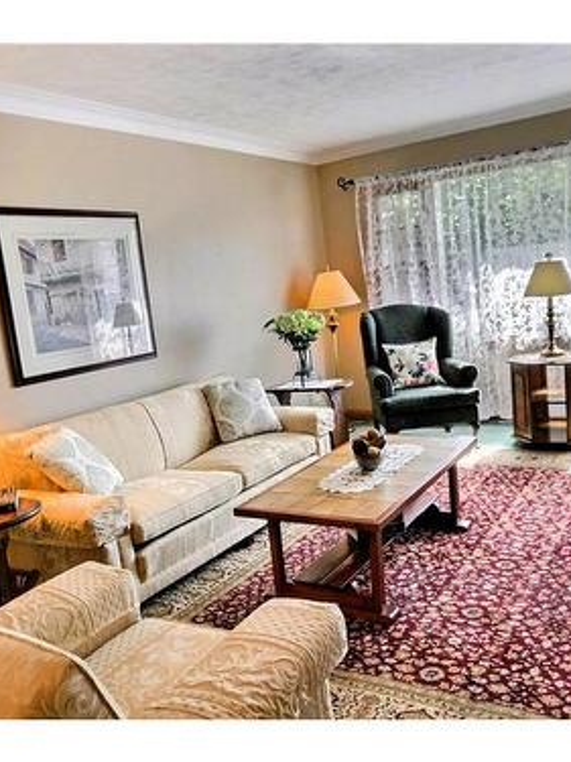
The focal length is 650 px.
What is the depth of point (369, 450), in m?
2.961
